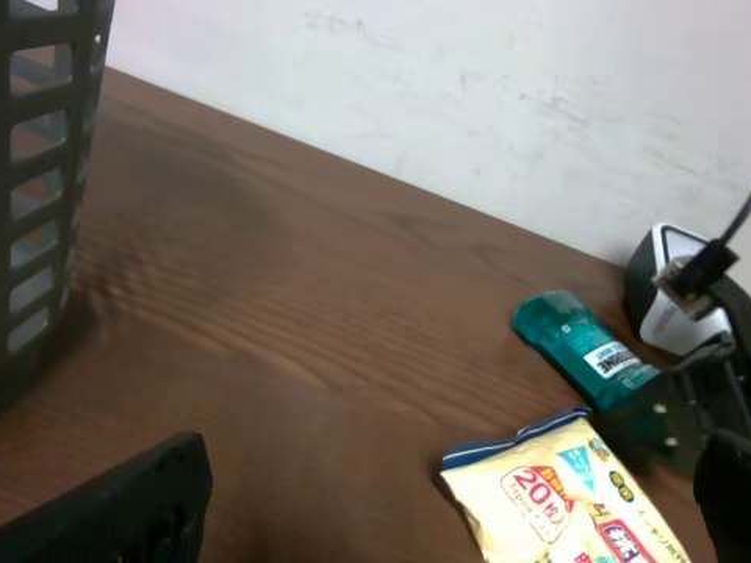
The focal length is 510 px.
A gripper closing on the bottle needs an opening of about 48 millimeters.
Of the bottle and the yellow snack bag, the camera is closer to the yellow snack bag.
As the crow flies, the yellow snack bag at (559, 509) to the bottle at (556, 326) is 185 millimeters.
